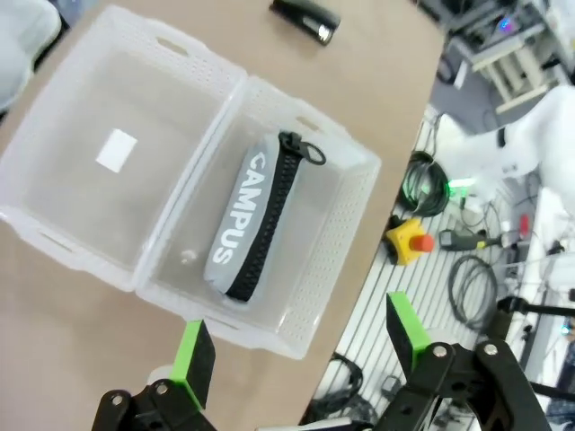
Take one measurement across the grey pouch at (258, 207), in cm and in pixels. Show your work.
True size ≈ 19.7 cm
Opposite edges: (215, 286), (298, 134)
Apparent size = √((298 - 215)² + (286 - 134)²) = 173 px
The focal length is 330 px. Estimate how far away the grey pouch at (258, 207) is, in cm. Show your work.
Depth = focal length × true size / apparent size = 330 × 19.7 / 173 = 37.6 cm
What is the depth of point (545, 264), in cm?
72.9
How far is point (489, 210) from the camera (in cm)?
80.6
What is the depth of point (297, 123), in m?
0.41
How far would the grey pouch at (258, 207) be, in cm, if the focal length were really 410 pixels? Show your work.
Depth = focal length × true size / apparent size = 410 × 19.7 / 173 = 46.7 cm
